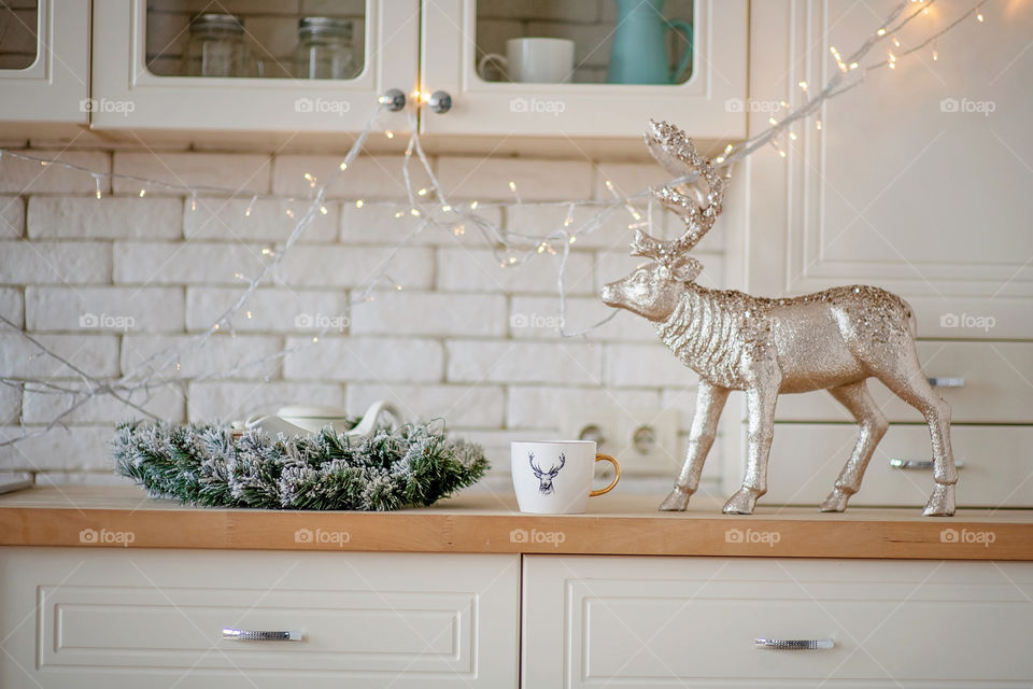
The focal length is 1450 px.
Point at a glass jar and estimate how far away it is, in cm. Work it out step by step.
Location: (216, 47)
Endpoints: (186, 45), (249, 52)
Apparent span = sqrt((249 - 186)^2 + (52 - 45)^2) = 63 px
True span: about 7.6 cm
Distance from the camera = focal length * true span / apparent span = 1450 * 7.6 / 63 = 174.9 cm
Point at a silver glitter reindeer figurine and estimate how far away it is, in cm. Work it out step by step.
Location: (773, 345)
Endpoints: (637, 231), (953, 509)
Apparent span = sqrt((953 - 637)^2 + (509 - 231)^2) = 421 px
True span: about 46.9 cm
Distance from the camera = focal length * true span / apparent span = 1450 * 46.9 / 421 = 161.5 cm
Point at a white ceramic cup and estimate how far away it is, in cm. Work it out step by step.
Location: (556, 476)
Endpoints: (513, 479), (620, 470)
Apparent span = sqrt((620 - 513)^2 + (479 - 470)^2) = 107 px
True span: about 11.6 cm
Distance from the camera = focal length * true span / apparent span = 1450 * 11.6 / 107 = 157.2 cm
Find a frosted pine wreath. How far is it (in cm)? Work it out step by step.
Location: (296, 467)
Endpoints: (115, 461), (483, 470)
Apparent span = sqrt((483 - 115)^2 + (470 - 461)^2) = 368 px
True span: about 40.3 cm
Distance from the camera = focal length * true span / apparent span = 1450 * 40.3 / 368 = 158.8 cm
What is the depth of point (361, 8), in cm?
174.4
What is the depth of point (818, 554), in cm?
151.4
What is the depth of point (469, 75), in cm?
173.4
